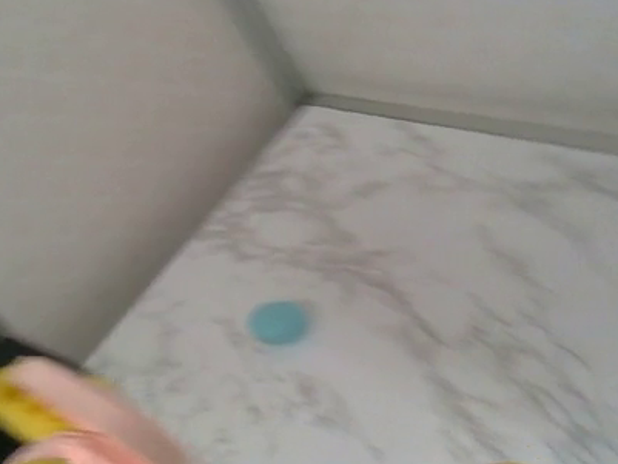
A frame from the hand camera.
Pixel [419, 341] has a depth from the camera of 54.3 centimetres.
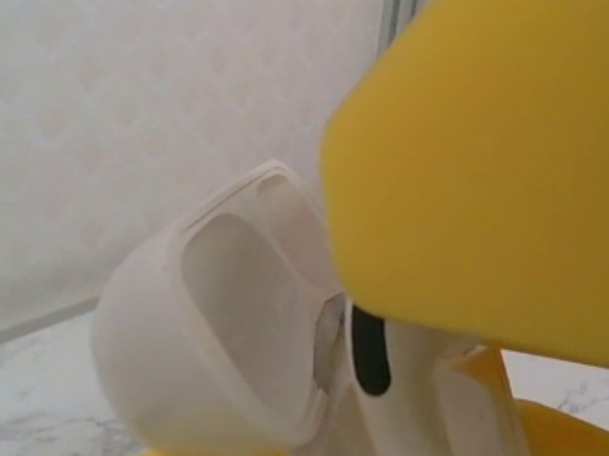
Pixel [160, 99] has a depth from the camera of 64.7 centimetres.
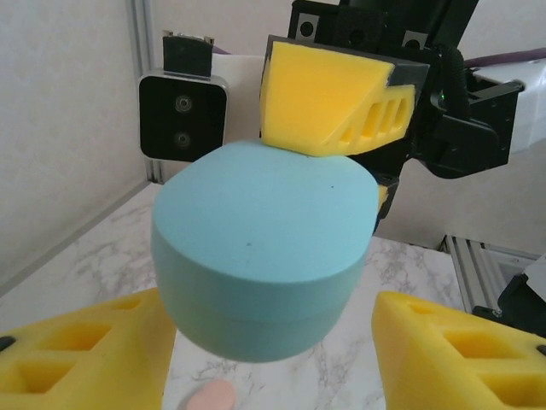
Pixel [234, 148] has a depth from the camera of 8.2 centimetres.
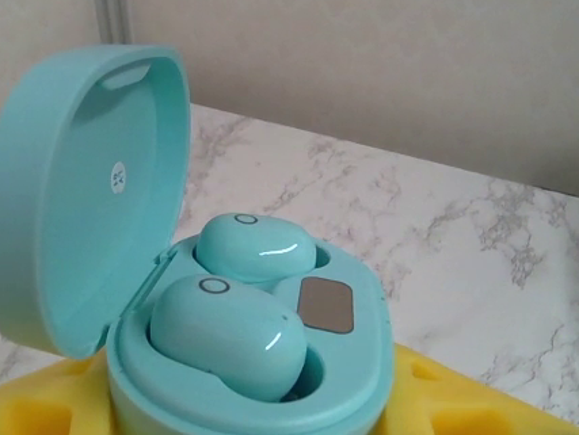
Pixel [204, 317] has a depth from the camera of 6.4 centimetres.
